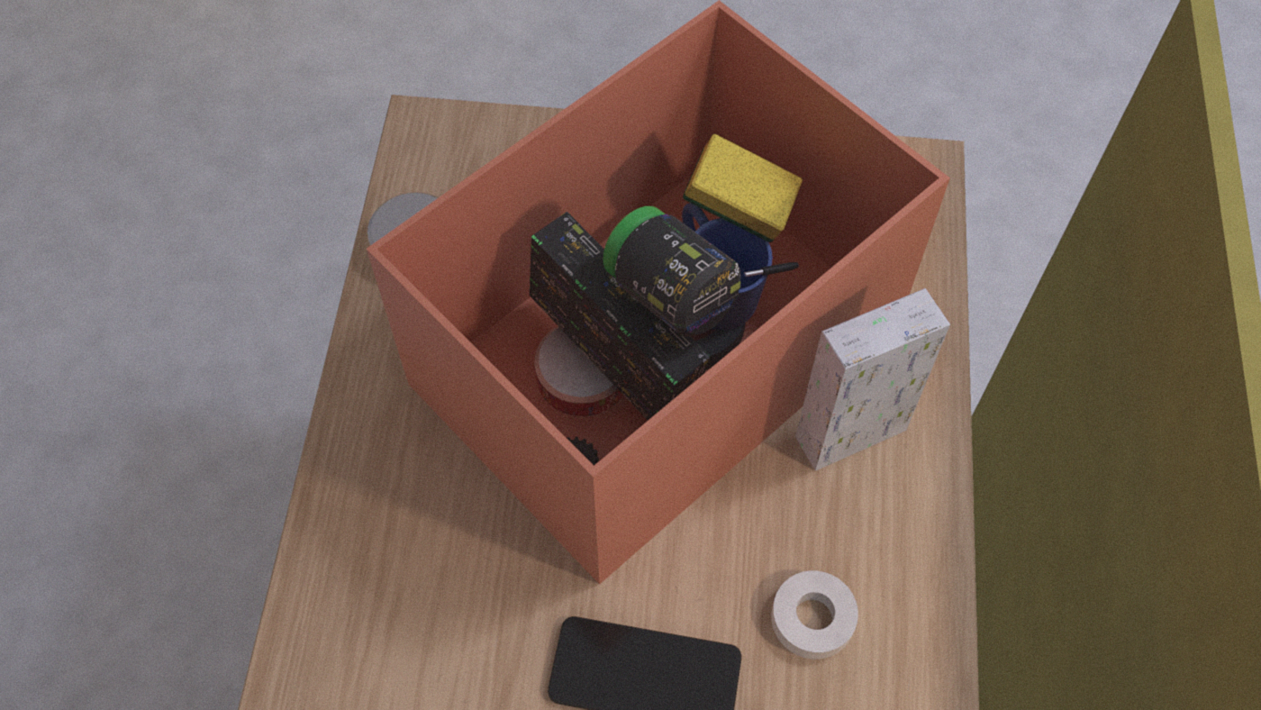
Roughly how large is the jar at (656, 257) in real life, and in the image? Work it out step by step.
Real span ≈ 11.1 cm
Endpoints: (616, 225), (726, 313)
Apparent span = √((726 − 616)² + (313 − 225)²) = 141 px
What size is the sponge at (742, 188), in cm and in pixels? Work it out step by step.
Real span ≈ 9.0 cm
Endpoints: (696, 165), (789, 212)
Apparent span = √((789 − 696)² + (212 − 165)²) = 104 px
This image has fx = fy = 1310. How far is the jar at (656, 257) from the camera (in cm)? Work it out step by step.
Depth = focal length × real span / apparent span = 1310 × 11.1 / 141 = 103.1 cm
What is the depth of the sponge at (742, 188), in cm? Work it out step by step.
Depth = focal length × real span / apparent span = 1310 × 9.0 / 104 = 113.4 cm
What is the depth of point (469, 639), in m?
1.08
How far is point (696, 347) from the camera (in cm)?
106.4
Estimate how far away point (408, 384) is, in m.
1.20
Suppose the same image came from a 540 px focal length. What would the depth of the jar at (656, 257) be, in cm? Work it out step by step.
Depth = focal length × real span / apparent span = 540 × 11.1 / 141 = 42.5 cm
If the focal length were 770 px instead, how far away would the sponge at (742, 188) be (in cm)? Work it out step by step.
Depth = focal length × real span / apparent span = 770 × 9.0 / 104 = 66.6 cm
